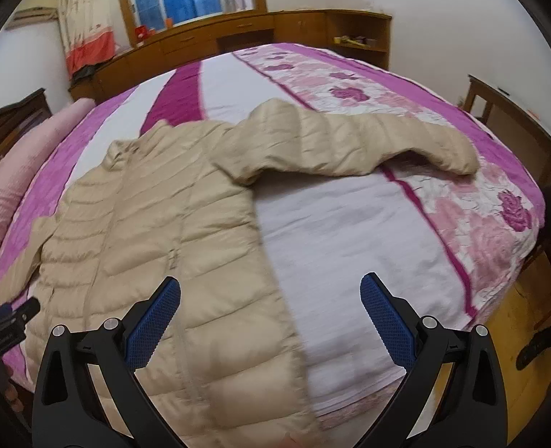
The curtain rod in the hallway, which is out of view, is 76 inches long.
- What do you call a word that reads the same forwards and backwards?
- A word that reads the same forwards and backwards is called a palindrome.
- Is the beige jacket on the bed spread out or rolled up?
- Spread out
- Of the two, point (290, 302) and point (309, 162), which is closest to the camera?
- Point (290, 302).
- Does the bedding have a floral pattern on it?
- Yes, the bedding has a floral pattern.
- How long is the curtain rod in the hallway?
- The curtain rod in the hallway is 76 inches long.
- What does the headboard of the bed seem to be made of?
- Wood
